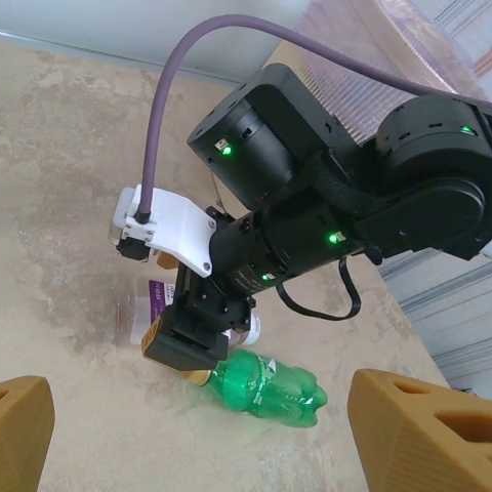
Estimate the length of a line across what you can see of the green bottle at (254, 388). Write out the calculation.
Physical size ~ 5.4 cm
Edges: (248, 412), (264, 357)
Apparent size = sqrt((264 - 248)**2 + (412 - 357)**2) = 57 px
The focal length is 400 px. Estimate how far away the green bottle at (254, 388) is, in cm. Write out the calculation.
Depth = focal length * physical size / apparent size = 400 * 5.4 / 57 = 37.9 cm
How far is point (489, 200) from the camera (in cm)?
19.4
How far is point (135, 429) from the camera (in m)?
0.353
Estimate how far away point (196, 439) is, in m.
0.381
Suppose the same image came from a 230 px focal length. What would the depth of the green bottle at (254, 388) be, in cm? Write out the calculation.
Depth = focal length * physical size / apparent size = 230 * 5.4 / 57 = 21.8 cm
